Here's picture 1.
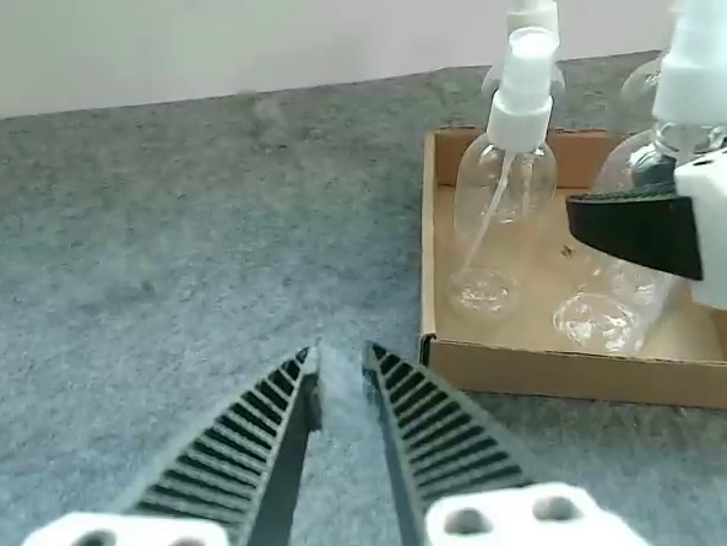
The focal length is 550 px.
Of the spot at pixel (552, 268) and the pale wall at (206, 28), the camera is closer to the spot at pixel (552, 268).
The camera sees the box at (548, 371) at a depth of 23.5 centimeters.
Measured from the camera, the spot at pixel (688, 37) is 16.2 centimeters away.
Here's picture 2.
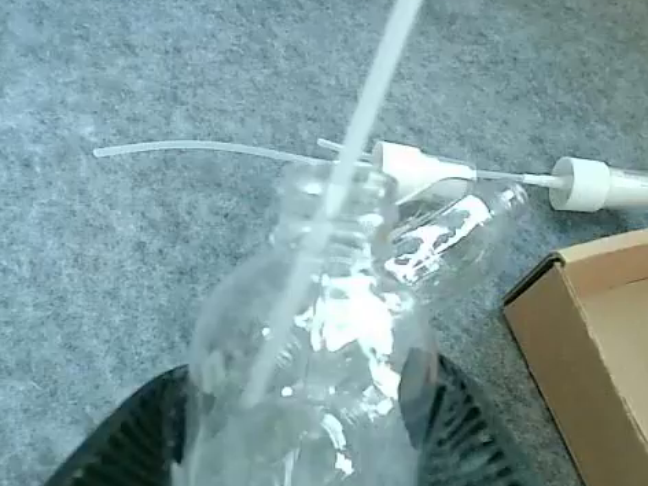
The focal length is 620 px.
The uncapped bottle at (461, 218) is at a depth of 24.4 centimeters.
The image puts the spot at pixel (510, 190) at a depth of 26.7 centimeters.
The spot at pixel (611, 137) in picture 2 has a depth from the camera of 29.9 centimeters.
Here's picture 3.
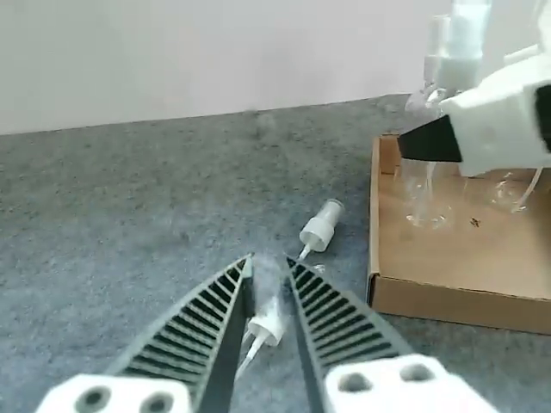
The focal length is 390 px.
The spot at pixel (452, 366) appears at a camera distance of 23.1 centimeters.
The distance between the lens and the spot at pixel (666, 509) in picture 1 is 22.2 centimeters.
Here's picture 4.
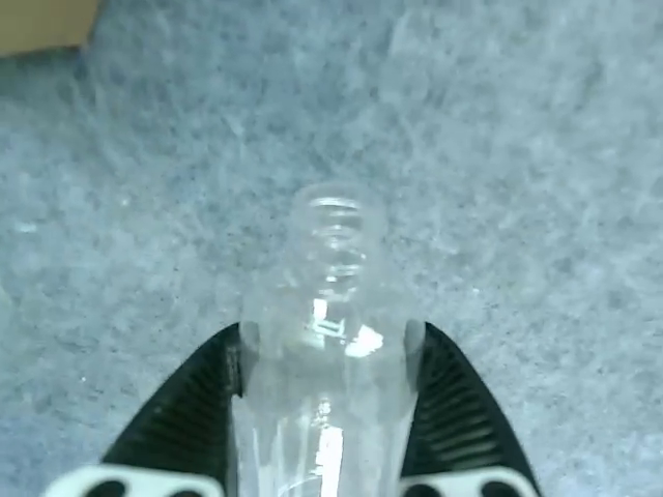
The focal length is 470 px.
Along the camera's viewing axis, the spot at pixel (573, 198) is 13.1 centimeters out.
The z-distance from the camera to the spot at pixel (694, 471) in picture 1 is 23.2 centimeters.
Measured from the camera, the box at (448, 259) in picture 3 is 28.5 centimeters away.
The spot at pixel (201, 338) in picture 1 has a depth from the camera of 28.2 centimeters.
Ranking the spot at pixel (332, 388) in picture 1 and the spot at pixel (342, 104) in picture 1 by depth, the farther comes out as the spot at pixel (342, 104) in picture 1.
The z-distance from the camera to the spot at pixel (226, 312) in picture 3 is 10.7 centimeters.
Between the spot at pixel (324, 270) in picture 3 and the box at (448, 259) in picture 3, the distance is 9.0 centimeters.
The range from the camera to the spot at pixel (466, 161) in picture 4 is 12.7 centimeters.
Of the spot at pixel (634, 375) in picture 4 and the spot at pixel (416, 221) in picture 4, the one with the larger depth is the spot at pixel (634, 375) in picture 4.
